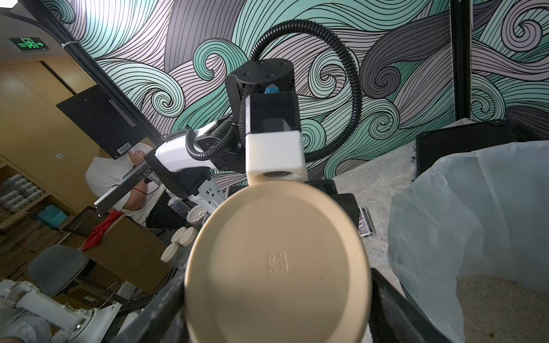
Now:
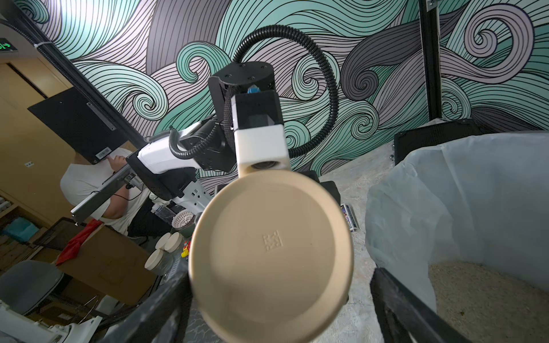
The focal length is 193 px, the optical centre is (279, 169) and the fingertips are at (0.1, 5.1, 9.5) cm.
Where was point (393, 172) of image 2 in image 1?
[420, 180]
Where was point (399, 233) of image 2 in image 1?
[425, 247]
